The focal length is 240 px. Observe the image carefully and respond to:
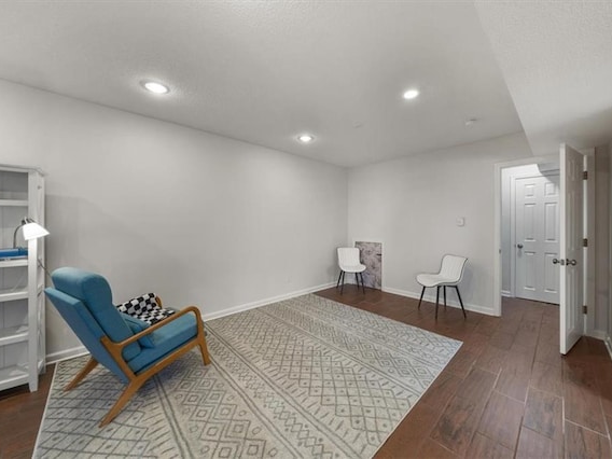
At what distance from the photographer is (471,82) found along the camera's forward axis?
1984 mm

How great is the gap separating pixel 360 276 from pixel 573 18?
14.6ft

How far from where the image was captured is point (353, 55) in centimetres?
174

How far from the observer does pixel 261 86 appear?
2199 mm

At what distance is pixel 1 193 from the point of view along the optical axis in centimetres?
218

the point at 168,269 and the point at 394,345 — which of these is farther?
the point at 168,269

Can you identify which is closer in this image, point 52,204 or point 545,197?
point 52,204

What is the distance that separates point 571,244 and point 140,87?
14.4ft

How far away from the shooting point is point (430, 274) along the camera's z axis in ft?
12.7

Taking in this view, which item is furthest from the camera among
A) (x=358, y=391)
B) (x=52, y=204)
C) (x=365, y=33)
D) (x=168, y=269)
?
(x=168, y=269)

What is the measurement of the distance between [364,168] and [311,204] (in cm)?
139

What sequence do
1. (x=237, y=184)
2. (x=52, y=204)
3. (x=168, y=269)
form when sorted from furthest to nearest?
(x=237, y=184)
(x=168, y=269)
(x=52, y=204)

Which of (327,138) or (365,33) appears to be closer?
(365,33)

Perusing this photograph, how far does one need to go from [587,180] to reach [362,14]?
3091 millimetres

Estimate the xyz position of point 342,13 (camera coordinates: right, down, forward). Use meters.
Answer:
(0.21, -1.24, 1.39)

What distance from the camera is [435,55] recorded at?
1.69 metres

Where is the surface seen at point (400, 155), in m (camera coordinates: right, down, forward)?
(1.70, -1.32, 4.25)

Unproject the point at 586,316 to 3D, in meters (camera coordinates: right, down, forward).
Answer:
(3.23, 0.99, 2.61)

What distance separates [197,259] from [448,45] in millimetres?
3353

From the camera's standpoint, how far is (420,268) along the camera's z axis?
161 inches

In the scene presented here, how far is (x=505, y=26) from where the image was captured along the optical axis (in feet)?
3.52

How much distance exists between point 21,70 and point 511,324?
18.4ft

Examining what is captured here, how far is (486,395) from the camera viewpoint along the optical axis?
5.76 ft
